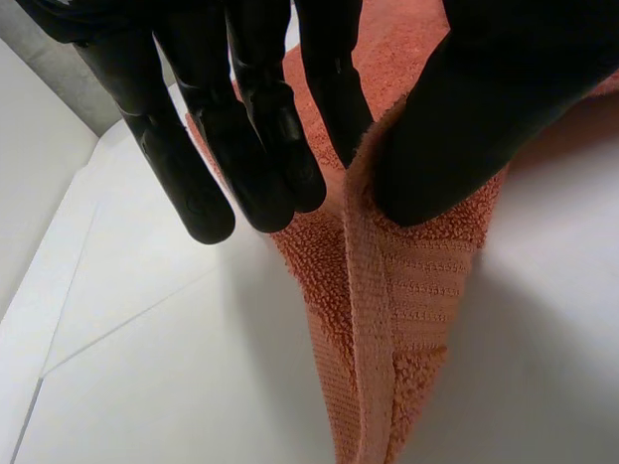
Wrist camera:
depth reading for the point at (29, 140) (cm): 47.7
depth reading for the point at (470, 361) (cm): 11.8
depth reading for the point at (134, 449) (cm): 15.4
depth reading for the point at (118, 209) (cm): 35.0
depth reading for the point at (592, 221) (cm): 13.2
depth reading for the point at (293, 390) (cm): 13.9
